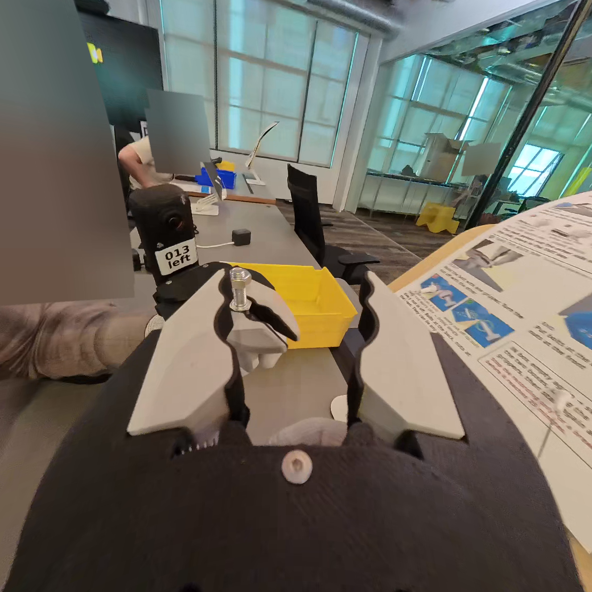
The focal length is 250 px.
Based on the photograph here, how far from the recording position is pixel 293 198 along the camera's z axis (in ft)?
4.915

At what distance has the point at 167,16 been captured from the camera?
349.5 centimetres

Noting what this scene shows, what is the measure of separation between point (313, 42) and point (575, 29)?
4328mm

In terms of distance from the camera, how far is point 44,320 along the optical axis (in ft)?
1.137

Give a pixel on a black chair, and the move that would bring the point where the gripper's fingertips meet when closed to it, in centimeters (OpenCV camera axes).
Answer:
(307, 205), offset (5.9, -45.5, 113.4)

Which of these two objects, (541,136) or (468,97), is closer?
(541,136)

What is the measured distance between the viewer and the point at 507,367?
24.7 centimetres

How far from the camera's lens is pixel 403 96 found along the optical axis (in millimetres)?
4490

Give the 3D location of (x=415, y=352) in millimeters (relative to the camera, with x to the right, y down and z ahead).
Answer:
(39, 19, 81)

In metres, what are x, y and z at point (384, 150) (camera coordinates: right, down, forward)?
(1.735, -2.878, 4.897)

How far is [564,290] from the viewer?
0.851ft

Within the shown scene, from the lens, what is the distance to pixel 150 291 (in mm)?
631

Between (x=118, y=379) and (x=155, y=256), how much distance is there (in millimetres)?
180

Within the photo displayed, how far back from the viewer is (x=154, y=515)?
4.3 cm

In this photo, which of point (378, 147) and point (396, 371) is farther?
point (378, 147)

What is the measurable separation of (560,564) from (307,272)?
0.622 metres

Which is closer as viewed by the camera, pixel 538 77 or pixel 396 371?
pixel 396 371

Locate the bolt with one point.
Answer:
(238, 298)

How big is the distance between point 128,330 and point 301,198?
119.3 centimetres
